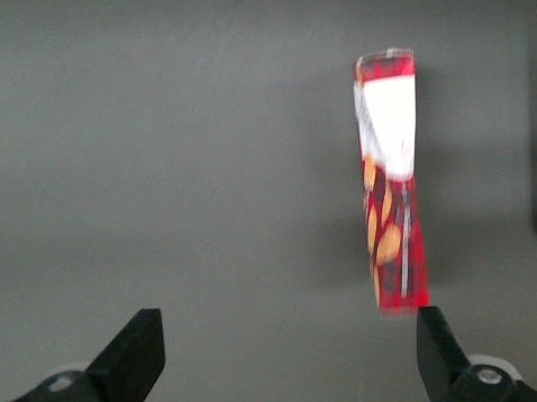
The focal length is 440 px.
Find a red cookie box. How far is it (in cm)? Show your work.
Position in the image: (389, 189)
Edges: (382, 54), (398, 311)
Size in the image = √((398 - 382)² + (311 - 54)²) = 257 px
True size ≈ 20.7 cm
Distance from the camera = focal length × true size / size in the image = 440 × 20.7 / 257 = 35.4 cm
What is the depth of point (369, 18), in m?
0.412
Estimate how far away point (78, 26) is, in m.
0.431
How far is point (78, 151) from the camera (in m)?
0.456
